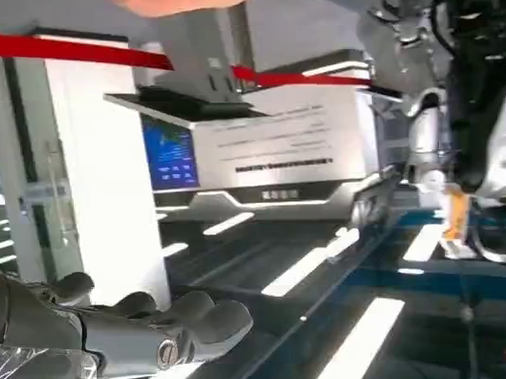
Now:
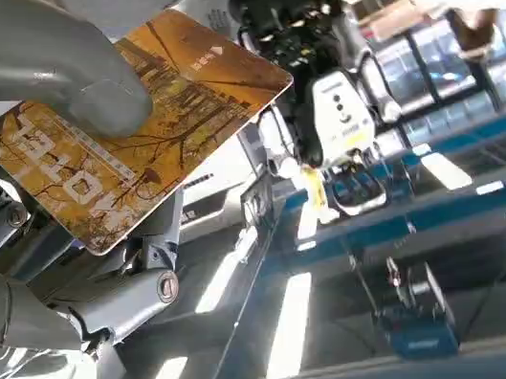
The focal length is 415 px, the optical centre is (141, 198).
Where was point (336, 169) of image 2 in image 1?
[493, 202]
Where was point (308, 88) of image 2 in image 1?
[502, 93]
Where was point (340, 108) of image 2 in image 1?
out of view
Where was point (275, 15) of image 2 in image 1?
out of view
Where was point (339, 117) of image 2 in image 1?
out of view
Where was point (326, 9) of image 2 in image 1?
out of view
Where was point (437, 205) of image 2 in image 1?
out of view
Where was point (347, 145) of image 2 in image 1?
out of view
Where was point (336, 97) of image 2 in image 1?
out of view
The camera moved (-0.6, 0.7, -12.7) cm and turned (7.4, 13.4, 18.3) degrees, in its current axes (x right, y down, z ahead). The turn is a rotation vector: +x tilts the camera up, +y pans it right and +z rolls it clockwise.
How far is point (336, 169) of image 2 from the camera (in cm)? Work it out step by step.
In image 1: (493, 202)
Lens distortion: too large to triangulate
Depth ≈ 198.4 cm
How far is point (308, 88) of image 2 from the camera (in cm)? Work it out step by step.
In image 1: (502, 93)
Lens distortion: too large to triangulate
Depth ≈ 183.9 cm
